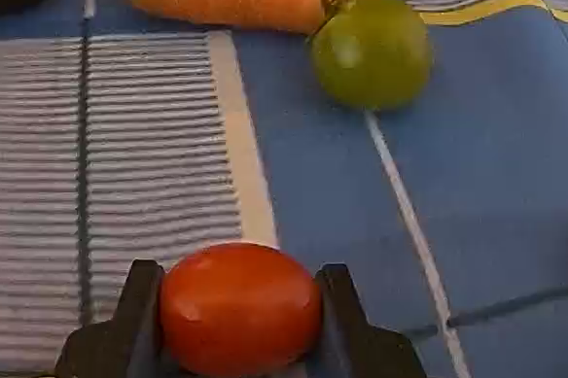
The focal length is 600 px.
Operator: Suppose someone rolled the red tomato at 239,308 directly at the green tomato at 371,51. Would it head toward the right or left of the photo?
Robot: Right.
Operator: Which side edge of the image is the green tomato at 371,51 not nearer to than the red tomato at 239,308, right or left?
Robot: Left.
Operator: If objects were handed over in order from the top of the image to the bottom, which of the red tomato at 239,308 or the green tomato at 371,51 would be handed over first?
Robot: The green tomato.
